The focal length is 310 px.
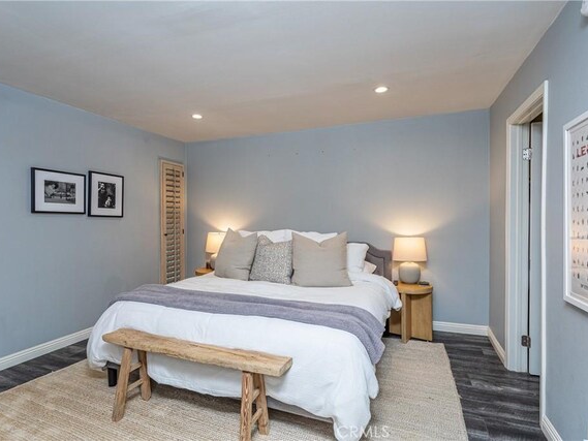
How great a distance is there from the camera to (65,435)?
1874mm

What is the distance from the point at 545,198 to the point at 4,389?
3939mm

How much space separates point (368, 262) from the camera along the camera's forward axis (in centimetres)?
359

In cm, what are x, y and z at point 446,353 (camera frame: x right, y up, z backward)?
(144, -125, -292)

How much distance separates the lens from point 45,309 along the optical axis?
3.02 m

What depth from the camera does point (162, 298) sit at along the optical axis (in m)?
2.32

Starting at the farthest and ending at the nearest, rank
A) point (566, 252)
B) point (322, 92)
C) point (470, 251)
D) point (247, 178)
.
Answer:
point (247, 178)
point (470, 251)
point (322, 92)
point (566, 252)

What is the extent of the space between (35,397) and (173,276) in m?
2.28

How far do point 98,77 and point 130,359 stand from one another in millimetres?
2186

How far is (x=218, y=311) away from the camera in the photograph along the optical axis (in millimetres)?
2090

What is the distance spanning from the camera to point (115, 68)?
7.91 feet

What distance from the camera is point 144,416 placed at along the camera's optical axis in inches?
80.1

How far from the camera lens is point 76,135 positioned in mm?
3276

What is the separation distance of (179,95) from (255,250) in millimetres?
1661

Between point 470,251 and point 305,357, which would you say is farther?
point 470,251

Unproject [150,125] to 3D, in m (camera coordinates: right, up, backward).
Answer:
(-1.75, 1.16, -3.86)

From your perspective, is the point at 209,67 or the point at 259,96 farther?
the point at 259,96

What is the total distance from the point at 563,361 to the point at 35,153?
4.25 meters

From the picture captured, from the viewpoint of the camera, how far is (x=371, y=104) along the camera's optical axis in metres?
3.15

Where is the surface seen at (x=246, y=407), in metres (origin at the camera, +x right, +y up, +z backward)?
(-0.26, -1.01, -1.70)

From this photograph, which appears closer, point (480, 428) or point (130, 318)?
point (480, 428)

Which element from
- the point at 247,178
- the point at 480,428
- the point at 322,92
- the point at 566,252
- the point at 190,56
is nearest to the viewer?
the point at 566,252

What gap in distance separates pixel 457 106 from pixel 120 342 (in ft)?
11.8
